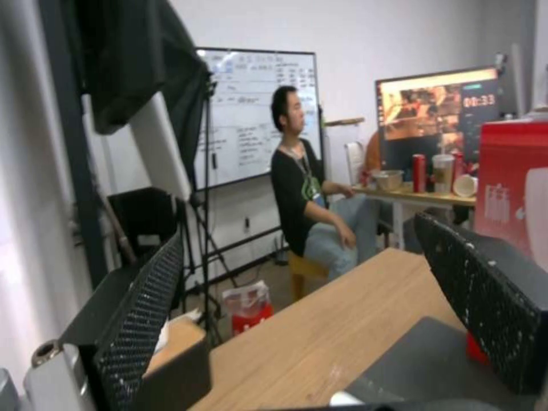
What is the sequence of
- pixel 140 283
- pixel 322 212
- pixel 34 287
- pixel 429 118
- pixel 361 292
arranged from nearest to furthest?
pixel 140 283
pixel 34 287
pixel 361 292
pixel 429 118
pixel 322 212

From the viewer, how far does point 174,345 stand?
0.462m

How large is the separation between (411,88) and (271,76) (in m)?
1.476

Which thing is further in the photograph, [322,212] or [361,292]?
[322,212]

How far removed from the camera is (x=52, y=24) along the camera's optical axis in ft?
1.608

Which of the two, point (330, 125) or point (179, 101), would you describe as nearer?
point (179, 101)

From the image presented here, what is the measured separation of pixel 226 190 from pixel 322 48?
5.200 feet

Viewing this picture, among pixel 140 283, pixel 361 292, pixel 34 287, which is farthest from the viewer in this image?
pixel 361 292

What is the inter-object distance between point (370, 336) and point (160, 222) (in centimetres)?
221.6

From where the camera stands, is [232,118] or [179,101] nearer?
[179,101]

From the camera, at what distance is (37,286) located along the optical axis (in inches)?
16.98

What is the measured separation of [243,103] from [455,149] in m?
1.681

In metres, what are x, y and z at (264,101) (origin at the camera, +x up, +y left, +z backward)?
(0.766, 0.100, -2.593)

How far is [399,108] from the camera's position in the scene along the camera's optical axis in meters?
1.423

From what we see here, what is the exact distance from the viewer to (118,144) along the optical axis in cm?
231.9

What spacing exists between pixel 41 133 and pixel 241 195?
7.448ft

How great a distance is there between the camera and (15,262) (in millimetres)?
386

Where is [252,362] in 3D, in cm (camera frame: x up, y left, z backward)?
(-22.1, 4.3, -53.6)

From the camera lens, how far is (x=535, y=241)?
0.351m

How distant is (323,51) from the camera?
10.019ft

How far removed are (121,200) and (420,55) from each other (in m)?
4.047

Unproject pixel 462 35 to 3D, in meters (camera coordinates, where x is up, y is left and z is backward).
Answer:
(2.124, -3.024, -4.412)

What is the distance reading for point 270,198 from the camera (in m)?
3.015
